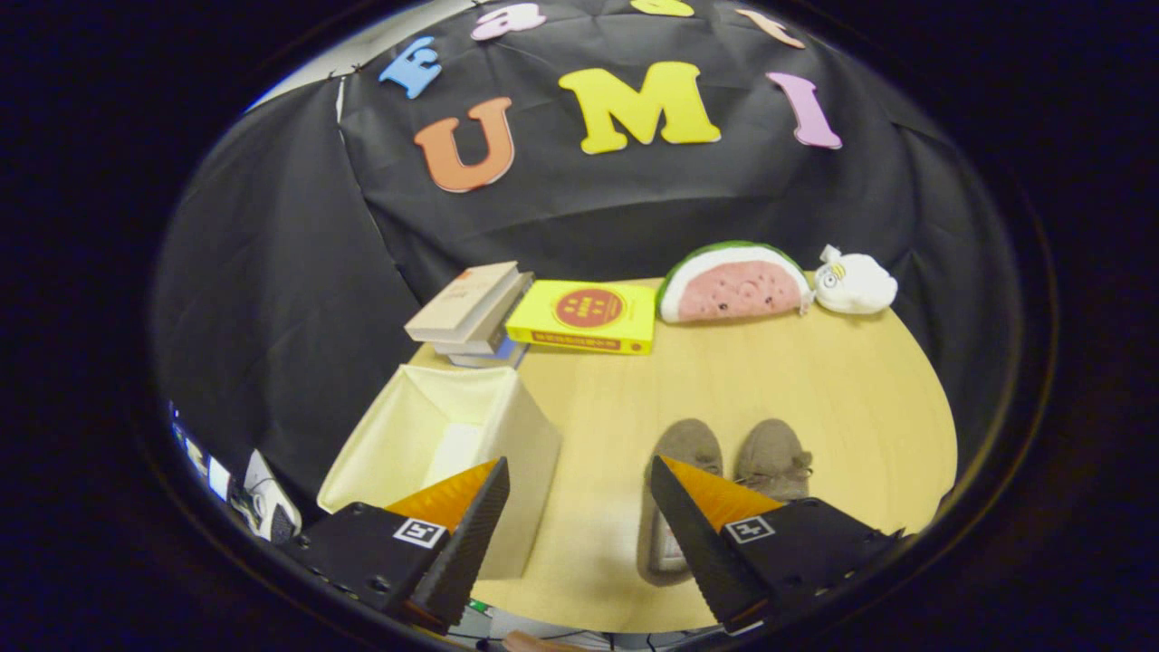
If you measured the yellow book with a tape, what would you get along its longest side? No need to be exact.
=> 10 inches
Please report the distance between the lens and the yellow book. No need to be exact.
=> 21 inches
